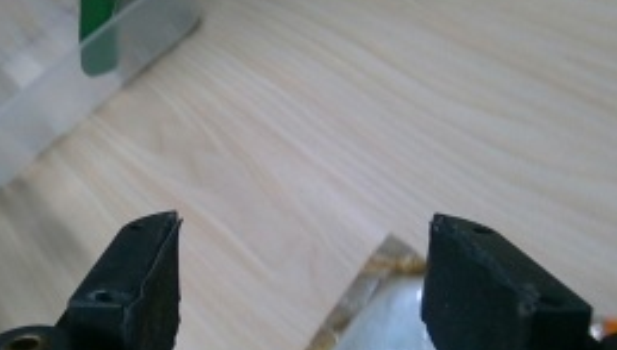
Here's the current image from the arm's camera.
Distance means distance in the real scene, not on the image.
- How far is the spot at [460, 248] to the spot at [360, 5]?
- around 0.289 m
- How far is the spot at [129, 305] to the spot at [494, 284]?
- around 0.053 m
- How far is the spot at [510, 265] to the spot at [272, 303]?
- around 0.180 m
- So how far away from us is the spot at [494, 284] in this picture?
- around 0.079 m
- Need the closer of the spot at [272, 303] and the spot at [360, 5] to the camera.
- the spot at [272, 303]
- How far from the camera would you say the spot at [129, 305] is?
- around 0.065 m
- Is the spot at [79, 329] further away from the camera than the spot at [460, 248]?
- no
